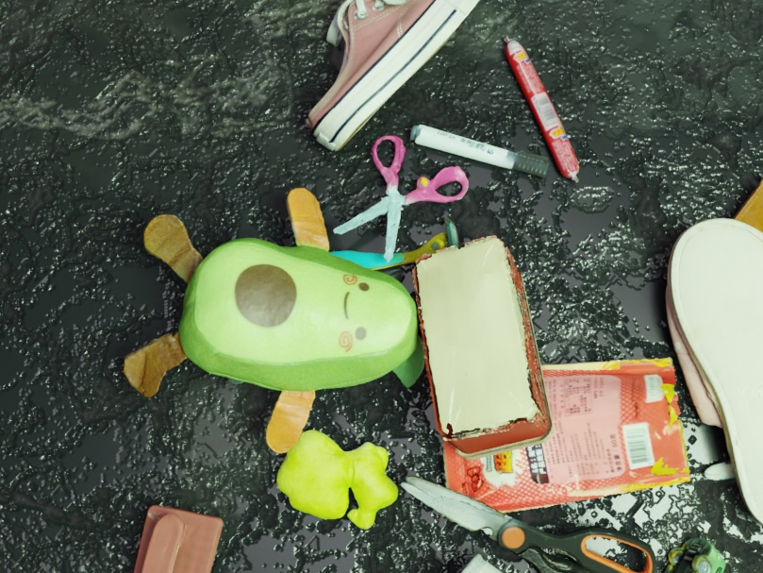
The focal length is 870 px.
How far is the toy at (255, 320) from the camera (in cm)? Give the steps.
Edges: (124, 358), (423, 358)
True size across the view ≈ 24.8 cm
Size in the image = 423 - 124 = 299 px
Depth = focal length * true size / size in the image = 870 * 24.8 / 299 = 72.2 cm
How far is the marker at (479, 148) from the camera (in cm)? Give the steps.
Edges: (410, 133), (547, 169)
True size across the view ≈ 13.0 cm
Size in the image = sqrt((547 - 410)^2 + (169 - 133)^2) = 142 px
Depth = focal length * true size / size in the image = 870 * 13.0 / 142 = 79.6 cm
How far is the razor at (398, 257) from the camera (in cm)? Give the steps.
Edges: (334, 256), (453, 222)
True size across the view ≈ 11.0 cm
Size in the image = sqrt((453 - 334)^2 + (256 - 222)^2) = 124 px
Depth = focal length * true size / size in the image = 870 * 11.0 / 124 = 77.2 cm
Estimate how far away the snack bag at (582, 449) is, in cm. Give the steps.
Edges: (443, 449), (680, 413)
True size across the view ≈ 20.4 cm
Size in the image = sqrt((680 - 443)^2 + (449 - 413)^2) = 240 px
Depth = focal length * true size / size in the image = 870 * 20.4 / 240 = 74.0 cm
